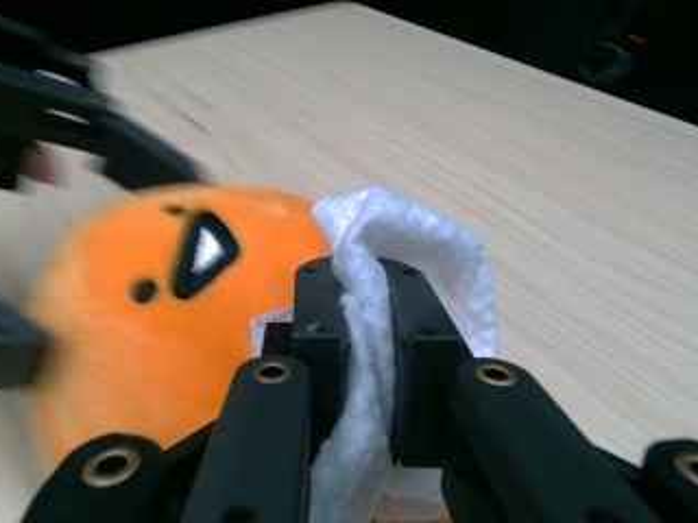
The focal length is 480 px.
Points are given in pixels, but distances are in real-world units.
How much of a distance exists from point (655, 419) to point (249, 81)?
1.271 feet

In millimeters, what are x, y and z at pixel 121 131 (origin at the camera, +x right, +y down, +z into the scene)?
(-76, -43, 151)

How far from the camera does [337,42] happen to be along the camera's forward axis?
1.704ft

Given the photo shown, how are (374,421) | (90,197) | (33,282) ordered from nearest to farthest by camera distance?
(374,421)
(33,282)
(90,197)

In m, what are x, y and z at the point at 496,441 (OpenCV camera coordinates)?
(0.017, 0.021, 0.056)

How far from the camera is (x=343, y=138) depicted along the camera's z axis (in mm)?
365

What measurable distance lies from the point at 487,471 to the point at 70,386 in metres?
0.080

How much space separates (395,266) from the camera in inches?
3.96

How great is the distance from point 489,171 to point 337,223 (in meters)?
0.263

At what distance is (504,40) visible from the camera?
4.875ft

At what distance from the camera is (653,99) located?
64.65 inches

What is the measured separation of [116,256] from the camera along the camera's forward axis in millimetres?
111

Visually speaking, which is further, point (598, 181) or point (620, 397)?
point (598, 181)

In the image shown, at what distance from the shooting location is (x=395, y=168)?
0.338 meters

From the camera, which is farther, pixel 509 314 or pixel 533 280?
pixel 533 280

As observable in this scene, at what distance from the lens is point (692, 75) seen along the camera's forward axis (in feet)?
5.002

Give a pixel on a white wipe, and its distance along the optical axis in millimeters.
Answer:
(367, 310), 89 millimeters

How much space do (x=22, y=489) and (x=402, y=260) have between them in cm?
16.1
